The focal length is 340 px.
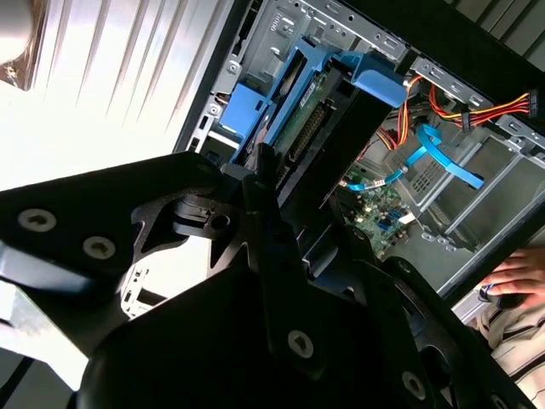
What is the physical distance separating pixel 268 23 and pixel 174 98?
0.227 metres

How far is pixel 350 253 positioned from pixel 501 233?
31.6 cm

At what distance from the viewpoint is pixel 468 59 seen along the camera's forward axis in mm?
260

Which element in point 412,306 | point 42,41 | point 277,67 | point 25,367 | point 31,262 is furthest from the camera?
point 25,367

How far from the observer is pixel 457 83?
0.896 feet

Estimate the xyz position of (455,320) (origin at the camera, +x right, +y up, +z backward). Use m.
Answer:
(0.057, -0.037, -0.104)

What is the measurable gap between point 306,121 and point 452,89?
0.204 metres

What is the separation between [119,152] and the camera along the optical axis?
0.483 m

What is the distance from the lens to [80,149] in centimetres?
48.0

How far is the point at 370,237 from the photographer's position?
535 millimetres

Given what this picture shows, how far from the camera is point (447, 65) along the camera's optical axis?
0.863 feet

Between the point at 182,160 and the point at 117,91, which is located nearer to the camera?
the point at 182,160

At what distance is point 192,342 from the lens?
62 mm

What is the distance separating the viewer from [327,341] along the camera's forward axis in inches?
2.94

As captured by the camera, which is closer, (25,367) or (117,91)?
(117,91)

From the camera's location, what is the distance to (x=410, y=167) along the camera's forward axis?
16.30 inches

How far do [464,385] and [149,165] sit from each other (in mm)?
103

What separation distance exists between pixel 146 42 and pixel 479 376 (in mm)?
454

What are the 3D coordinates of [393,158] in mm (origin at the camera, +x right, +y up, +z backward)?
(166, 59, -456)

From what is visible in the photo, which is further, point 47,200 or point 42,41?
point 42,41

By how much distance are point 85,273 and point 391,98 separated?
10.7 cm

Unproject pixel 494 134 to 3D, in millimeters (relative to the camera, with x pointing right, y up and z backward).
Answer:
(215, 66, -321)

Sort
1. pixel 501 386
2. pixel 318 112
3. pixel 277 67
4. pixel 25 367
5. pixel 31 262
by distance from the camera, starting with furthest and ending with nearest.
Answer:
pixel 25 367 → pixel 277 67 → pixel 318 112 → pixel 501 386 → pixel 31 262
